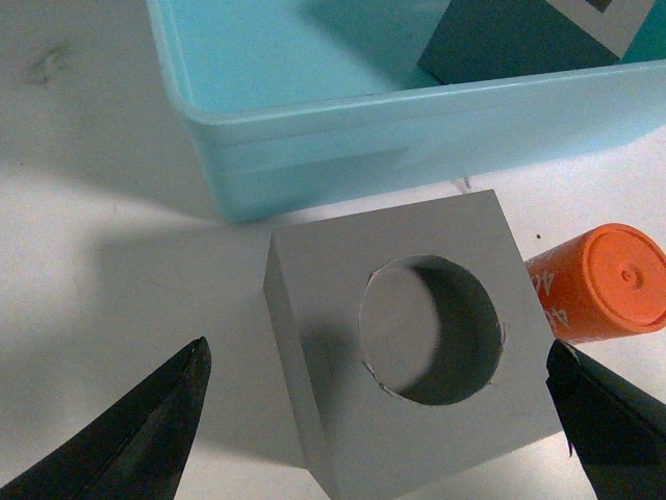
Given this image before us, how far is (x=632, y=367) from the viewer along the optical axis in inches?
9.48

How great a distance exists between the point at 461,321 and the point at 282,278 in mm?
66

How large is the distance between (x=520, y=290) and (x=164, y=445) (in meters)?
0.124

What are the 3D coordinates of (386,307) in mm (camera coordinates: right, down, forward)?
(19, 18, 144)

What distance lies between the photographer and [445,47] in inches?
9.76

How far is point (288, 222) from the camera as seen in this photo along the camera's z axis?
8.79 inches

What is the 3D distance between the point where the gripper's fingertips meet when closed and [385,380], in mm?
39

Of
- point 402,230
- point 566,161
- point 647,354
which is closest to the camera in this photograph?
point 402,230

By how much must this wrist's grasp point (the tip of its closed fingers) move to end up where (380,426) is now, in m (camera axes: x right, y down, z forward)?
(0.005, 0.029, 0.022)

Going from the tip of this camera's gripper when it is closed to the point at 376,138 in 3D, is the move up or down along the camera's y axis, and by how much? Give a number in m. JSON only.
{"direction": "up", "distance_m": 0.067}

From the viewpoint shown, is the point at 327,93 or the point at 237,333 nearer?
the point at 237,333

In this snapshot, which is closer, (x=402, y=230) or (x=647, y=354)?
(x=402, y=230)

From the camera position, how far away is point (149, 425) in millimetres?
73

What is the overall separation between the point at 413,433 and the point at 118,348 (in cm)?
13.9

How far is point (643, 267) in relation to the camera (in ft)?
0.539

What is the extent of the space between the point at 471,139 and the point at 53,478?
0.617ft

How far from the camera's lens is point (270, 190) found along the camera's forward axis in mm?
182

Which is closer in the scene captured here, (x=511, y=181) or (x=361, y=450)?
(x=361, y=450)

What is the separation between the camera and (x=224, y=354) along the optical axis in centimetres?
19.7

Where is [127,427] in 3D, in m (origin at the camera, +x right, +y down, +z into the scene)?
(-0.035, 0.029, 0.070)

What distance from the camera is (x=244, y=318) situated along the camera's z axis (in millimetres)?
204

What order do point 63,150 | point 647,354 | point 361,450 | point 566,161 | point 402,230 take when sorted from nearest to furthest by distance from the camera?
point 361,450 < point 402,230 < point 63,150 < point 647,354 < point 566,161

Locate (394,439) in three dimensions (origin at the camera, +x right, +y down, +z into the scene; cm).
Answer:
(1.8, 5.4, 12.3)

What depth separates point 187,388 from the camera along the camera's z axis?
0.284ft

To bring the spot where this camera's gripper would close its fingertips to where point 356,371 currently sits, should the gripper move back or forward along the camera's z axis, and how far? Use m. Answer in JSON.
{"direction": "forward", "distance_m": 0.026}

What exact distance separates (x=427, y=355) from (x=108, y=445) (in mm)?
101

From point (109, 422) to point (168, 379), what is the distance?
13mm
